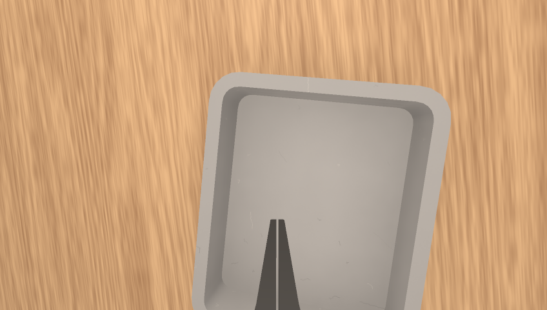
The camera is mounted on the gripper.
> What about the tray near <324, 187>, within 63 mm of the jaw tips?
yep
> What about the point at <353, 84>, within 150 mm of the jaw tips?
yep
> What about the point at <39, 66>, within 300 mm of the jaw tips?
yep
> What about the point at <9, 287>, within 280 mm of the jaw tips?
yep
